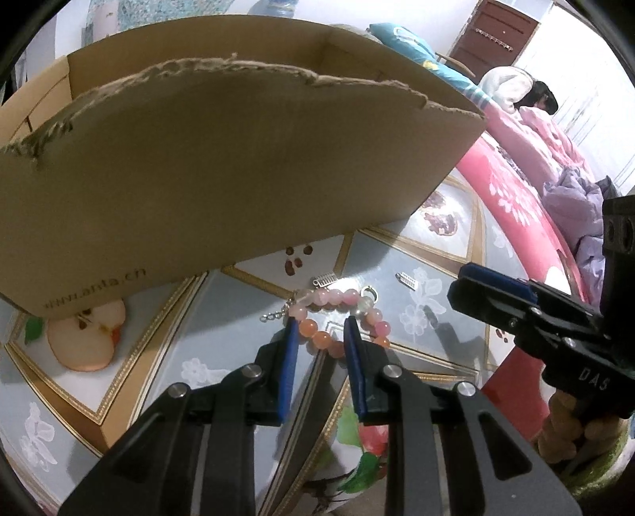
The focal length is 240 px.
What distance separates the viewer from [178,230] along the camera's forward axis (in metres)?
0.089

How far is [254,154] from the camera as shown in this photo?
0.245 feet

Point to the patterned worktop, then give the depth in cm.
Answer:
(222, 317), 12.4 cm

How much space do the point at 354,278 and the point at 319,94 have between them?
11.8cm

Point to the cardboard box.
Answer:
(222, 174)

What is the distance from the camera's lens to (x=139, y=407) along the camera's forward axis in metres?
0.085

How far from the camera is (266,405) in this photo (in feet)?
0.222

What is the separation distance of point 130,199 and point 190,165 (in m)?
0.025

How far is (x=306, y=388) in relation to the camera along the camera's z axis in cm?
11.8

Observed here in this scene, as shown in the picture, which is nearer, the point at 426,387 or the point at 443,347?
the point at 426,387

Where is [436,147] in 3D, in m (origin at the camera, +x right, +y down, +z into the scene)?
(0.068, -0.069, 0.116)

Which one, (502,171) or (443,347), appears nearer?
(443,347)

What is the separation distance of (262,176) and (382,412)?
9.2cm

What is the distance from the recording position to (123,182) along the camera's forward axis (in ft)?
0.178

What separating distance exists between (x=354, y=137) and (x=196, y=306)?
0.377 feet

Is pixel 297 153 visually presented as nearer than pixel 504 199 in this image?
Yes

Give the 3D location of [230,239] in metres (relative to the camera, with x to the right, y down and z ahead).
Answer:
(-0.043, -0.014, 0.115)

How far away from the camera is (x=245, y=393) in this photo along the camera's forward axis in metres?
0.069

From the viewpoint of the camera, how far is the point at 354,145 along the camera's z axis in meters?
0.092
